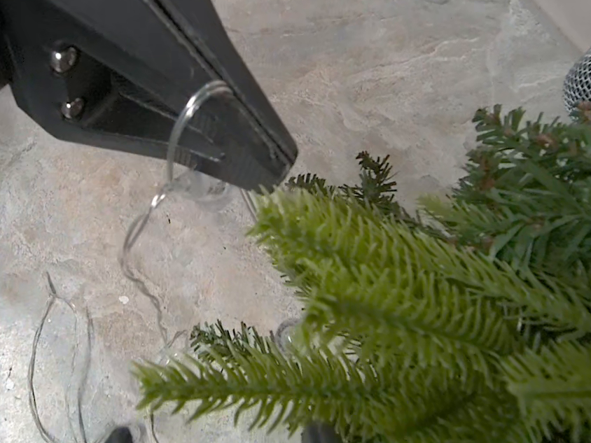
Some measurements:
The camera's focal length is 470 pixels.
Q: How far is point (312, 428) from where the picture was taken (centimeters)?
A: Maybe 9.5 cm.
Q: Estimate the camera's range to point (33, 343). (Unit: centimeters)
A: It's roughly 38.8 cm from the lens.
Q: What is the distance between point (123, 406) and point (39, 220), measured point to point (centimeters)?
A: About 19.0 cm apart.
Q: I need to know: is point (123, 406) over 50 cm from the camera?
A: Nope.
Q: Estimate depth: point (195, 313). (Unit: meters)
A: It's about 0.422 m away.
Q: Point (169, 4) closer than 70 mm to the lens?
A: Nope.
